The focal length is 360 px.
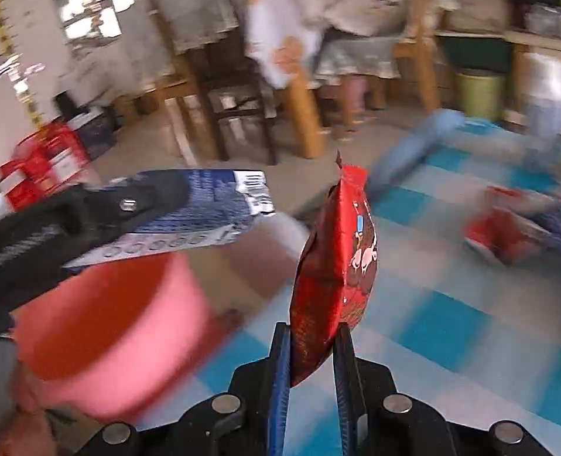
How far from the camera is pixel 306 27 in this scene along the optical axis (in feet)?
3.795

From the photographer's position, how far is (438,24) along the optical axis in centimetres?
126.6

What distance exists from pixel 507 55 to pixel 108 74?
2999 mm

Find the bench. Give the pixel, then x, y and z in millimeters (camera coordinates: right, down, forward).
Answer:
(461,384), at (114, 100, 194)

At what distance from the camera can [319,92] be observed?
5.491 feet

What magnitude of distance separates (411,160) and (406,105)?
1.475 meters

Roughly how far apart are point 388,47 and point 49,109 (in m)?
2.827

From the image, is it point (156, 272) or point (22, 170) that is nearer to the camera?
point (156, 272)

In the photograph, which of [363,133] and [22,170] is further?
[22,170]

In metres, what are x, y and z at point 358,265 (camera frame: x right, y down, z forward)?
(0.024, 0.012, 0.111)

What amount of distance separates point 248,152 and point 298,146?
328 millimetres

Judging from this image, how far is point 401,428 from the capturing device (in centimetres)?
6.7

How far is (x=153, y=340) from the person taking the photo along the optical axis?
262 mm

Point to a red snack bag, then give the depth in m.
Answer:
(335, 261), 0.104 m

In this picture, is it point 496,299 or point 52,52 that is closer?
point 496,299

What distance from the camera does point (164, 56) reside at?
1.425m

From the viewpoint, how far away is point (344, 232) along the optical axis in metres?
0.103

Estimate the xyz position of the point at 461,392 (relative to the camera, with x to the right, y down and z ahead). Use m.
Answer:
(0.112, 0.104, 0.189)

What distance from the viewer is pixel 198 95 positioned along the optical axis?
157.2 centimetres
